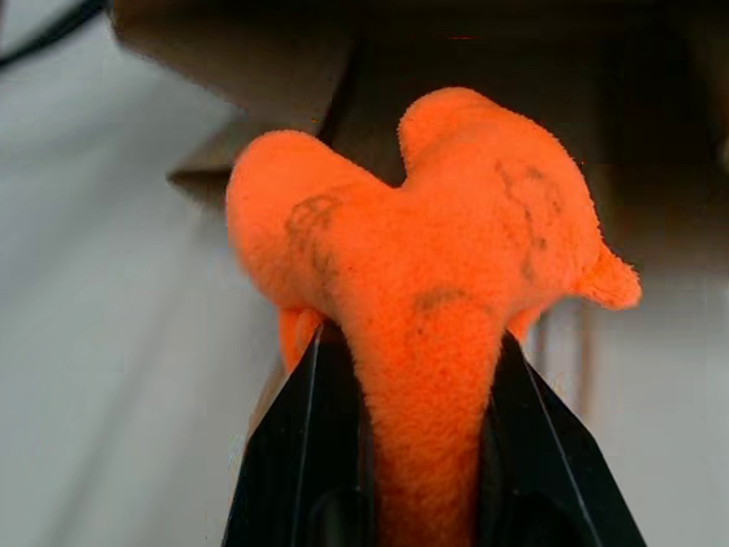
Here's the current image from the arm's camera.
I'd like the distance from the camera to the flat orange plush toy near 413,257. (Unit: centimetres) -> About 6.8 cm.
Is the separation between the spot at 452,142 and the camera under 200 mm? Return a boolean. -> True
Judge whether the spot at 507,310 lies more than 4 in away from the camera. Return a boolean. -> False
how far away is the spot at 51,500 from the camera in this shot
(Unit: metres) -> About 0.169 m.
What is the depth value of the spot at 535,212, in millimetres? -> About 80 mm.
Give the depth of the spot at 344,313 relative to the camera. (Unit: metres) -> About 0.070 m.
